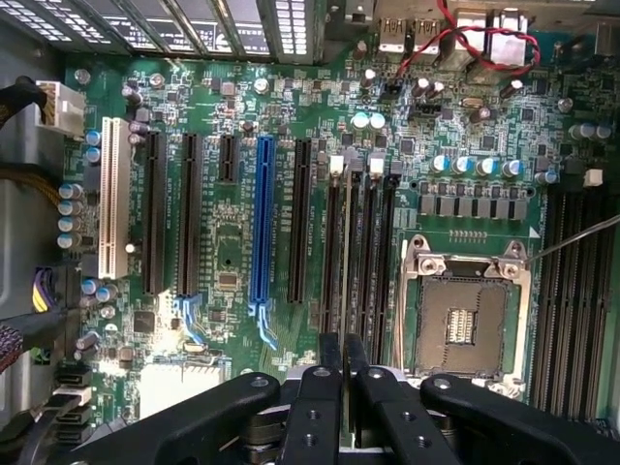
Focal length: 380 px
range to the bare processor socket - 8.5in
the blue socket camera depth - 8.1in
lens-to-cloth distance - no cloth in view
